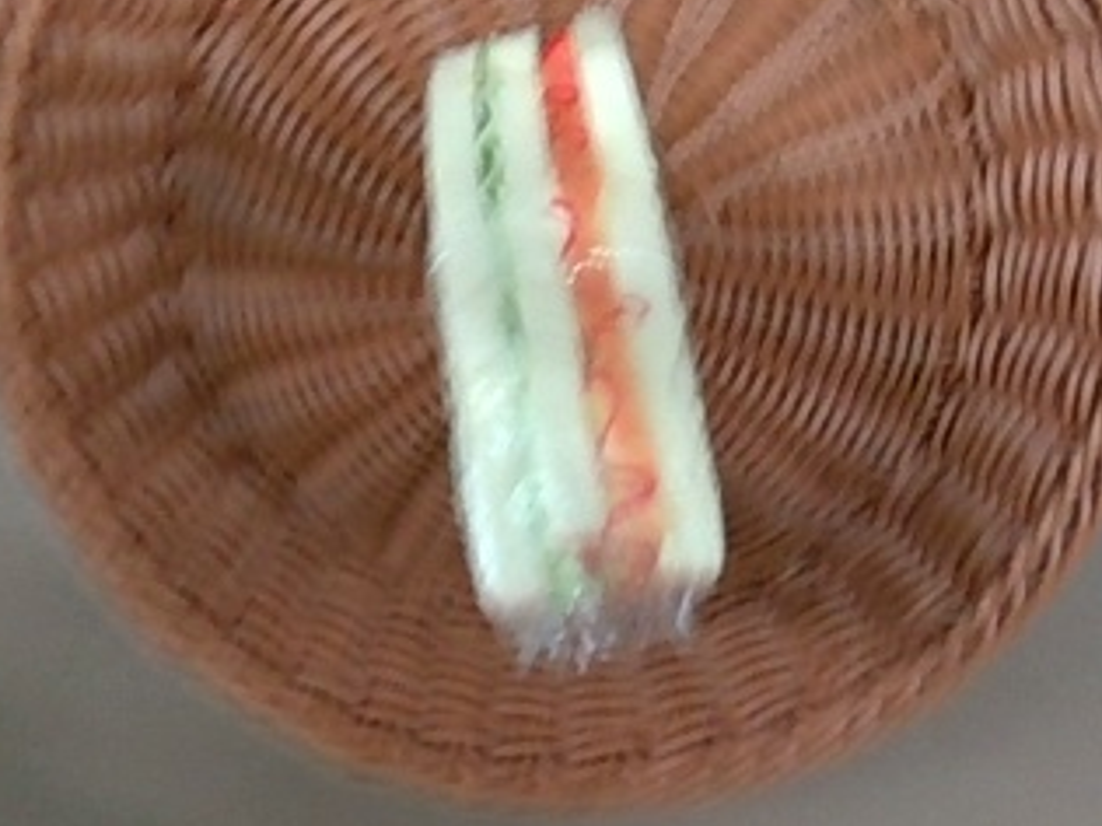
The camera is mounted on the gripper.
### Does the sandwich surpass 3 centimeters in width?
Yes.

### depth of the sandwich
28.6 centimeters.

### Guess how far the basket is from the lens.
34.4 centimeters.

